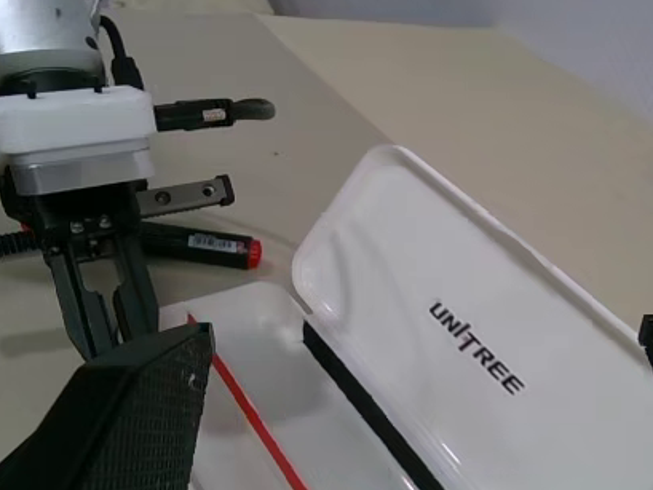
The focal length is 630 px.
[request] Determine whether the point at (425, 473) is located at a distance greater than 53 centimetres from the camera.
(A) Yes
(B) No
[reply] B
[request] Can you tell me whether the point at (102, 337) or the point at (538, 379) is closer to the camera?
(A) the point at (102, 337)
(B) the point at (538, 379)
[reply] B
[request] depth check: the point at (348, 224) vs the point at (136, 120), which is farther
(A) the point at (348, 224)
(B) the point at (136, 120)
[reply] A
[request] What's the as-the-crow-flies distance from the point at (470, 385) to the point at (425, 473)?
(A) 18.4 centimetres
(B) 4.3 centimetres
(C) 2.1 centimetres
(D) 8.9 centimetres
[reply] B
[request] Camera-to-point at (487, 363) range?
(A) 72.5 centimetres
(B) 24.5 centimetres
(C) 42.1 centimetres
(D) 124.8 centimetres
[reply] B
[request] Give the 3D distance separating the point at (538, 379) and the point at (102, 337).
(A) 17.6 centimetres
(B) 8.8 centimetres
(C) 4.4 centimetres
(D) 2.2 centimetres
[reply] A
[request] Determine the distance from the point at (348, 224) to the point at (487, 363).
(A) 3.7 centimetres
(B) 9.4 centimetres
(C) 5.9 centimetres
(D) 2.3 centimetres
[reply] B
